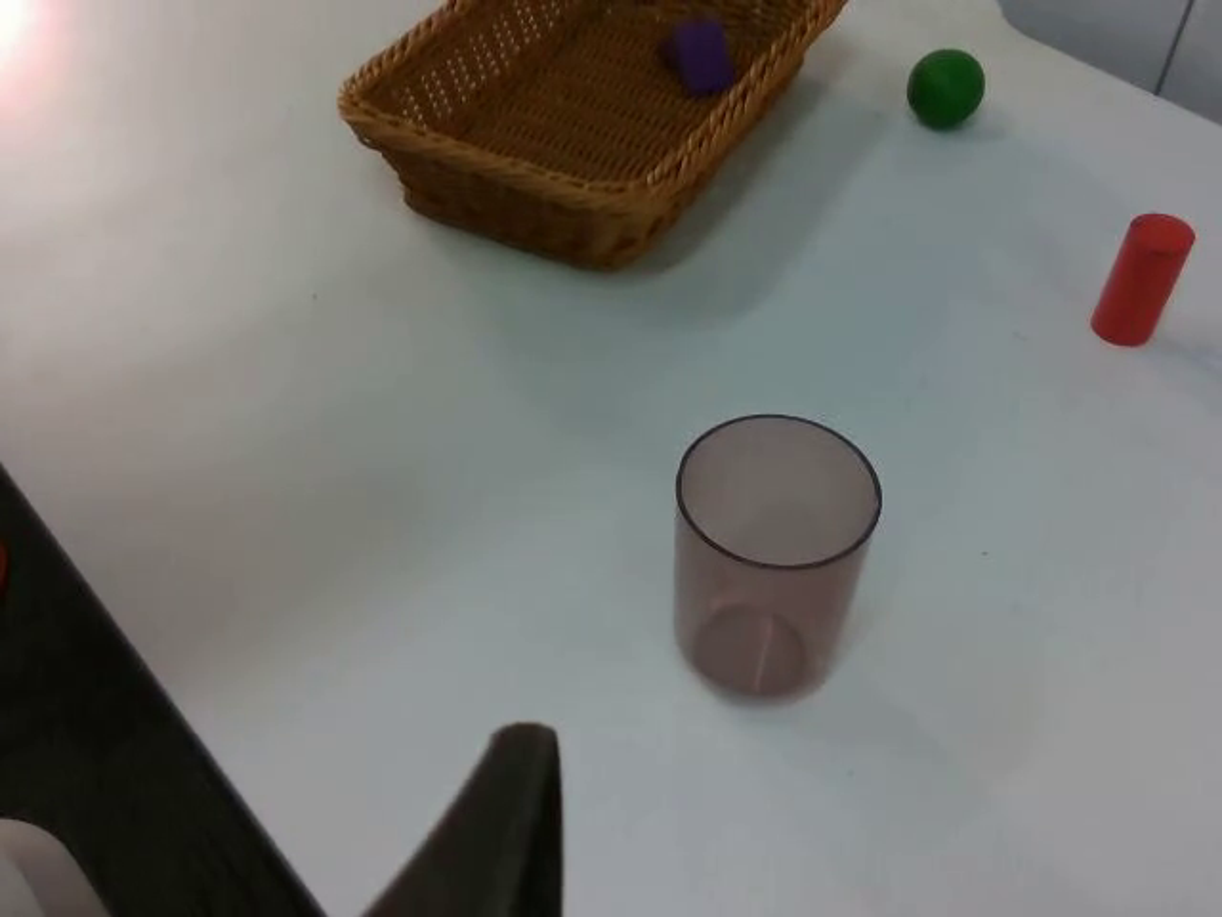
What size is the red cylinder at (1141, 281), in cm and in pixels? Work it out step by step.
True size ≈ 6.5 cm
Edge pixels: (1114, 343), (1170, 216)
Size in the image = √((1170 − 1114)² + (343 − 216)²) = 139 px
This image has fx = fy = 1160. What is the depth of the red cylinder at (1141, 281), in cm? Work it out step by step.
Distance from the camera = focal length × true size / size in the image = 1160 × 6.5 / 139 = 54.2 cm
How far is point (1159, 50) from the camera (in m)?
0.763
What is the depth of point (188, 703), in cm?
44.5
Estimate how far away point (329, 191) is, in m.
0.662
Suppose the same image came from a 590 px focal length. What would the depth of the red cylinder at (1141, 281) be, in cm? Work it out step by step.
Distance from the camera = focal length × true size / size in the image = 590 × 6.5 / 139 = 27.6 cm
